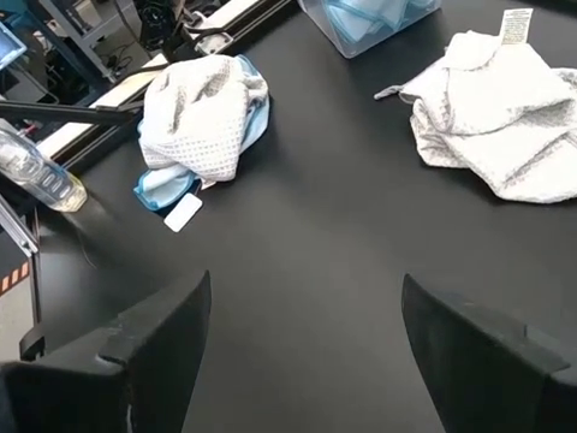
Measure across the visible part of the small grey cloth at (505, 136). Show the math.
Actual size ≈ 12.5 cm
Edges: (486, 183), (540, 57)
Apparent size = √((540 − 486)² + (183 − 57)²) = 137 px
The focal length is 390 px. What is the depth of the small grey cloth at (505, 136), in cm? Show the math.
Depth = focal length × actual size ÷ apparent size = 390 × 12.5 ÷ 137 = 35.6 cm
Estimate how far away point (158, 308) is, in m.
0.079
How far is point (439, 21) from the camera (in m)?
0.503
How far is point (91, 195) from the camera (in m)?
0.608
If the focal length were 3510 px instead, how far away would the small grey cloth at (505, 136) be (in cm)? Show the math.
Depth = focal length × actual size ÷ apparent size = 3510 × 12.5 ÷ 137 = 320.3 cm
